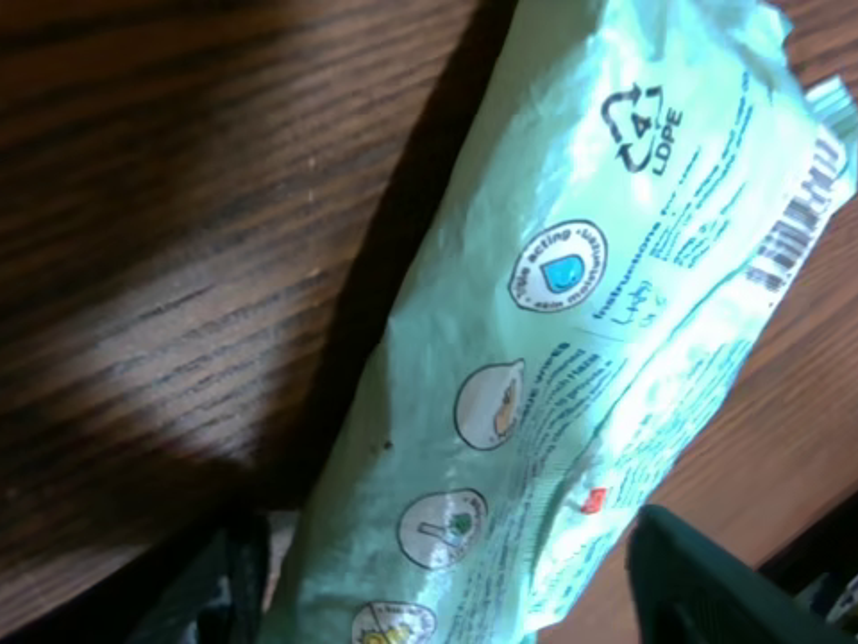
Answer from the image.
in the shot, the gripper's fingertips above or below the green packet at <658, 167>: below
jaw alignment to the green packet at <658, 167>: right 1.0 inches, then up 2.4 inches
